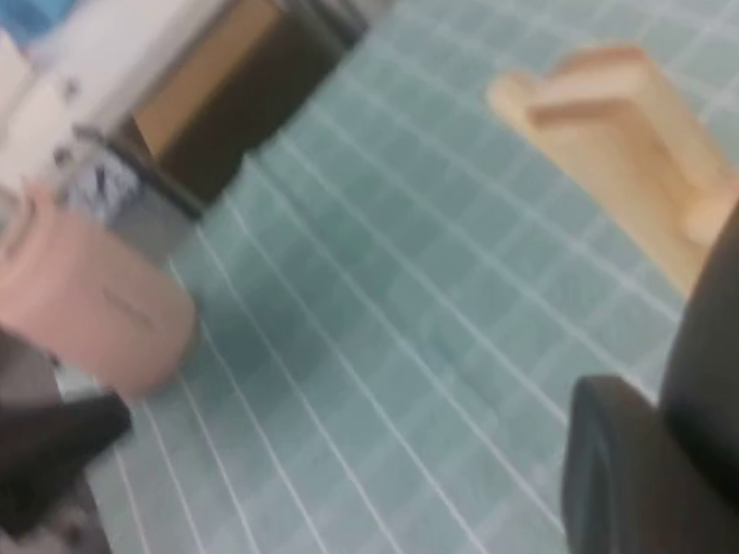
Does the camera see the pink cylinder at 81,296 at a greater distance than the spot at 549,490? yes
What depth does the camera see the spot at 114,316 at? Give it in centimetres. 76.1 cm
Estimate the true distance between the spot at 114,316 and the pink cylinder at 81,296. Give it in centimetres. 3.5 cm
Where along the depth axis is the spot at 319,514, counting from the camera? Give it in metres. 0.608 m
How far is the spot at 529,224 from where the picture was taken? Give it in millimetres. 644 mm
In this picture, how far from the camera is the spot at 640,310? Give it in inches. 21.6 in
